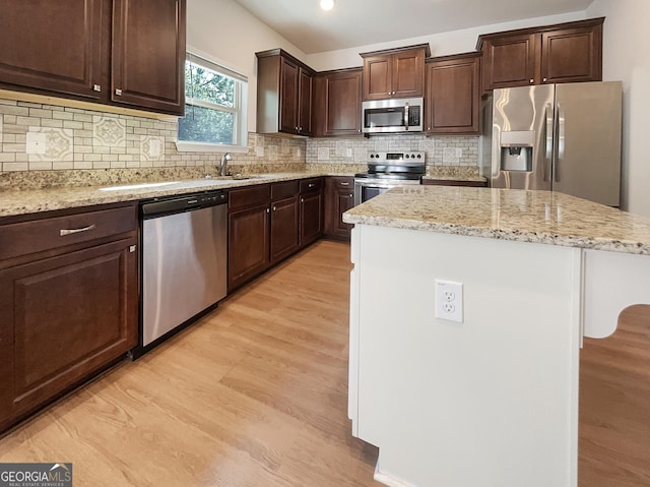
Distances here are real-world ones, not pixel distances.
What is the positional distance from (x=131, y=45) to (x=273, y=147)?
8.13 ft

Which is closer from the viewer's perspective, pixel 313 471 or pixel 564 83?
pixel 313 471

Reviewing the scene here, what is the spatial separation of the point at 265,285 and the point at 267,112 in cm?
212

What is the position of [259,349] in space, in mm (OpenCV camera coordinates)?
(-387, 624, 2031)

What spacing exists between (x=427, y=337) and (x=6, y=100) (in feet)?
7.58

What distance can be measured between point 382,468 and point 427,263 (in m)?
0.74

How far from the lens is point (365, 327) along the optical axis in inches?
45.4

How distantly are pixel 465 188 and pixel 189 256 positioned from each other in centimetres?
174

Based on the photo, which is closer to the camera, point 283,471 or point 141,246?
point 283,471

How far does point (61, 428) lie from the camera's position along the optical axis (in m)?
1.39

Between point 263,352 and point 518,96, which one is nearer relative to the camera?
point 263,352

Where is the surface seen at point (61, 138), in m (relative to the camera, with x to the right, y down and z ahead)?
(-1.54, -0.61, 2.02)

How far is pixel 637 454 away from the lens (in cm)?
128

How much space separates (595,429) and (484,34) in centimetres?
413

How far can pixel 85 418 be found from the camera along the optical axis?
145 cm

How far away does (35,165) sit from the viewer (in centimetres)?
190

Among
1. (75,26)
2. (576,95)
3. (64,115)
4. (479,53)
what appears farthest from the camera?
(479,53)

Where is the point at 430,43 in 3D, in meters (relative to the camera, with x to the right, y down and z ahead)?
(1.34, -2.56, 4.39)

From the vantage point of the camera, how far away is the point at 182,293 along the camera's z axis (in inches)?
84.8

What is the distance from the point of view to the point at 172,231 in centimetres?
202

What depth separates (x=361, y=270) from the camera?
3.74ft

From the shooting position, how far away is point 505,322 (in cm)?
94

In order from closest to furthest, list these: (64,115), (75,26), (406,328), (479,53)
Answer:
(406,328) → (75,26) → (64,115) → (479,53)
